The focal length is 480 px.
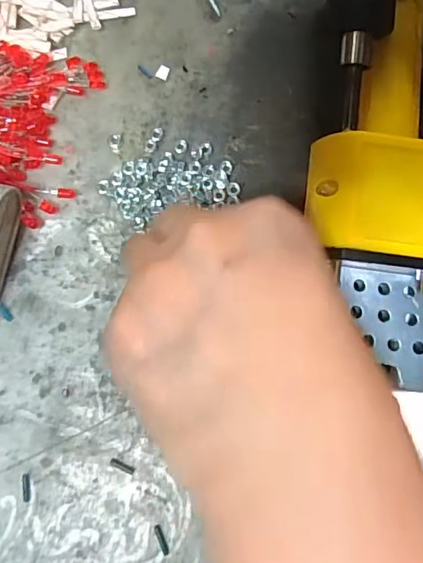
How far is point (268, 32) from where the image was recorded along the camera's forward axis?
24.4 cm

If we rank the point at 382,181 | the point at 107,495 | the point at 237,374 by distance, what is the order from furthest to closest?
the point at 107,495 > the point at 382,181 > the point at 237,374

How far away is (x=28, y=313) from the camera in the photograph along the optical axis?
234mm

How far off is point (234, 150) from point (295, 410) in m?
0.149

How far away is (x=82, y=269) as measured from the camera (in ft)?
0.773

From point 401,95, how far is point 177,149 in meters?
0.109

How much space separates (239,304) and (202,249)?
1.9 centimetres

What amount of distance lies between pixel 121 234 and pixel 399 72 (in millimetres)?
147

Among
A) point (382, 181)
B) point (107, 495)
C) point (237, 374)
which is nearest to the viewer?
point (237, 374)

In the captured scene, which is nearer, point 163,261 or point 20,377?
point 163,261

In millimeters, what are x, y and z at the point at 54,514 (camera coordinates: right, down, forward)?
(-63, 91, 227)

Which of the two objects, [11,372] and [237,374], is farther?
[11,372]

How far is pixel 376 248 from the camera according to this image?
0.184m

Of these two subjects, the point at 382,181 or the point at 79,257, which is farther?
the point at 79,257

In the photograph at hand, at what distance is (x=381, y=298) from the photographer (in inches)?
7.89

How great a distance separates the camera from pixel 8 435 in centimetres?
23.0

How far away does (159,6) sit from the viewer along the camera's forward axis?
0.807ft

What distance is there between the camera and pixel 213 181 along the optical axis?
0.765ft

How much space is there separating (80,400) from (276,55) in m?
0.196

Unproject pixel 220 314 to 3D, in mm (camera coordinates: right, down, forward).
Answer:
(3, 7, 135)

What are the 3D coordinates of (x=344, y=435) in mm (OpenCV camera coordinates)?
(32, 34, 124)

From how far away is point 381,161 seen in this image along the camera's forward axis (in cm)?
18.3

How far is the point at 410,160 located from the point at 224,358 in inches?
4.43
